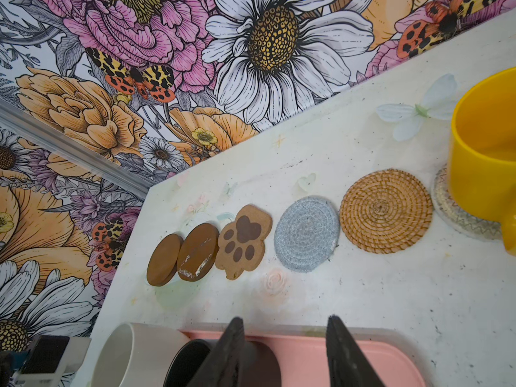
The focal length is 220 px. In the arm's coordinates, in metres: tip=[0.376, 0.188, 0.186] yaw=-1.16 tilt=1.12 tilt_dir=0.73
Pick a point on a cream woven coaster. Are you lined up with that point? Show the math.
Cream woven coaster: at (466, 218)
Spot straight below the gripper: (372, 340)
Offset right in the image ~ 0.113 m
Offset up in the image ~ 0.099 m
Image right, in the arm's axes = (cos(yaw), sin(yaw)) = (cos(-1.16), sin(-1.16)) = (0.399, -0.917)
Image up, in the arm's axes = (-sin(yaw), cos(yaw)) = (0.917, 0.399)
Move = offset right * image right + offset up * image up = 0.113 * (0.399, -0.917) + 0.099 * (0.917, 0.399) = (0.136, -0.064) m
Target = tip + move = (0.376, 0.188) + (0.136, -0.064) = (0.512, 0.124) m
Distance to move = sqrt(0.136**2 + (-0.064)**2) = 0.150 m
Lined up (within 0.02 m)? 0.150 >= 0.02, so no
